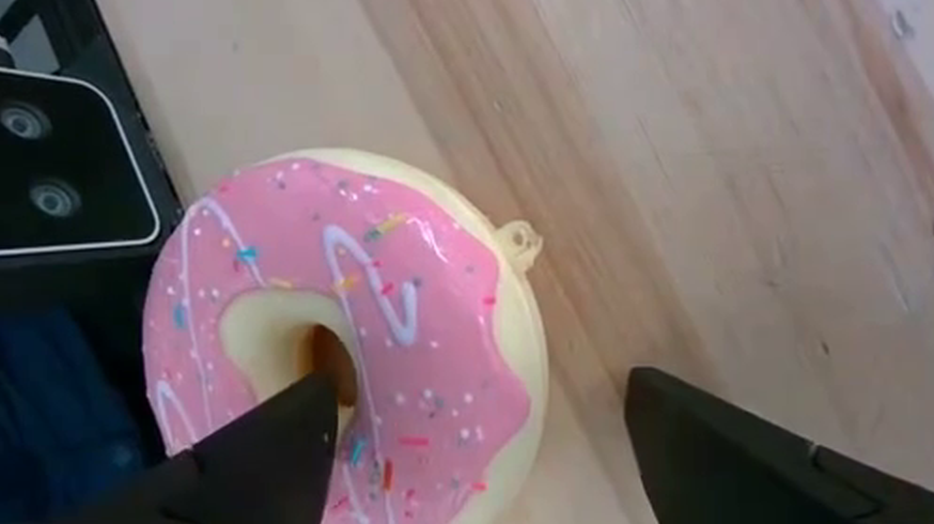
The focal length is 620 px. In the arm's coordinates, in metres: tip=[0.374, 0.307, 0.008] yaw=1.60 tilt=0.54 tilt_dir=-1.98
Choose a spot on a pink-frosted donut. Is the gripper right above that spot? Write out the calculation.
Pink-frosted donut: pixel (350, 416)
Where the gripper would land: (500, 402)
Error right in the picture ≈ -0.022 m
Error up in the picture ≈ -0.001 m
Picture right, in the arm's axes = (cos(yaw), sin(yaw)) = (cos(1.60), sin(1.60)) = (-0.029, 1.000)
Picture up, in the arm's axes = (-sin(yaw), cos(yaw)) = (-1.000, -0.029)
Move = error right · picture right + error up · picture up = -0.022 · (-0.029, 1.000) + (-0.001) · (-1.000, -0.029) = (0.002, -0.022) m
New position = tip + move = (0.374, 0.307) + (0.002, -0.022) = (0.376, 0.285) m
Distance to move = √(0.002² + (-0.022)²) = 0.022 m
Lined up (within 0.02 m)? 0.022 ≥ 0.02, so no
